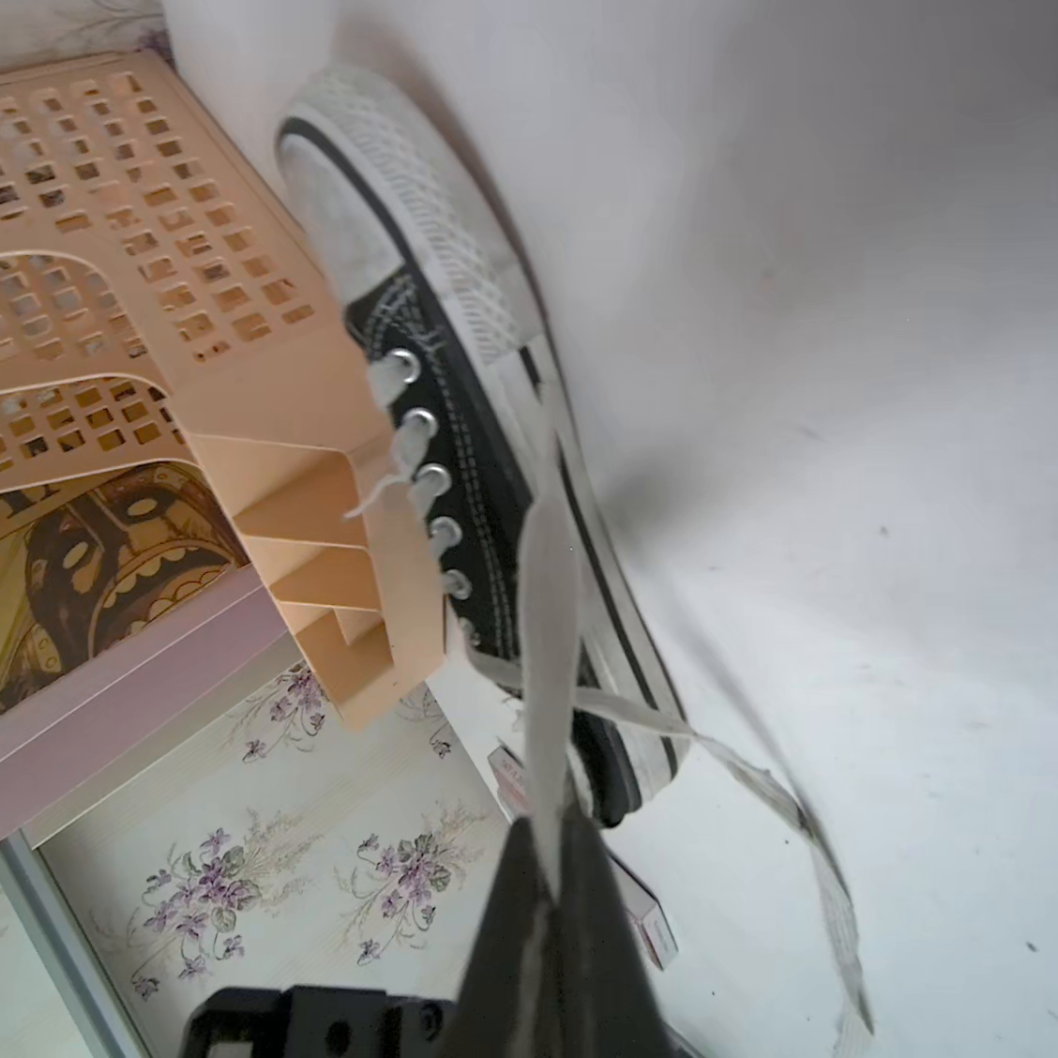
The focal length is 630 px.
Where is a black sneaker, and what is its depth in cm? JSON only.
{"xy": [425, 274], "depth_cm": 16.4}
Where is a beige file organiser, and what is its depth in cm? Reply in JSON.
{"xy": [68, 164], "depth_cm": 32.5}
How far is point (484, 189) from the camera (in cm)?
17.9
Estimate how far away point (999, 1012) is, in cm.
16.9
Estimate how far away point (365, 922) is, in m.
0.69
